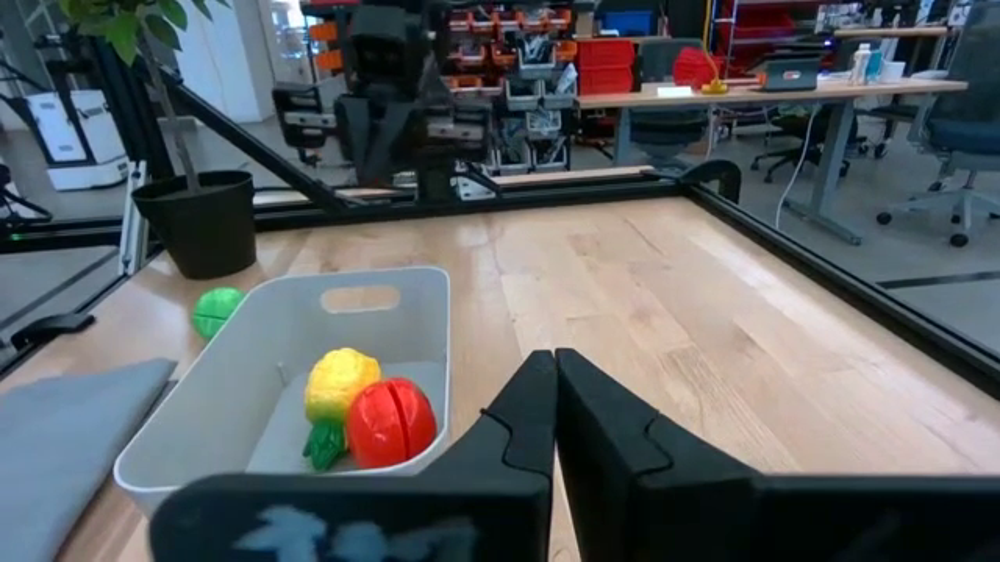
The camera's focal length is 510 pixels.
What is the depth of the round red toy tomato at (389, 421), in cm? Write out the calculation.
Physical span ≈ 4.7 cm
Endpoints: (347, 436), (430, 408)
Span in pixels = √((430 − 347)² + (436 − 408)²) = 88 px
Distance = focal length × physical span ÷ span in pixels = 510 × 4.7 ÷ 88 = 27.2 cm
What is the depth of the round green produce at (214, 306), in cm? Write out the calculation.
Physical span ≈ 4.3 cm
Endpoints: (197, 330), (230, 287)
Span in pixels = √((230 − 197)² + (330 − 287)²) = 54 px
Distance = focal length × physical span ÷ span in pixels = 510 × 4.3 ÷ 54 = 40.6 cm
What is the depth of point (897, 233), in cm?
286.8
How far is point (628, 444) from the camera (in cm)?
6.5
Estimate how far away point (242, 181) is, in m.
0.551
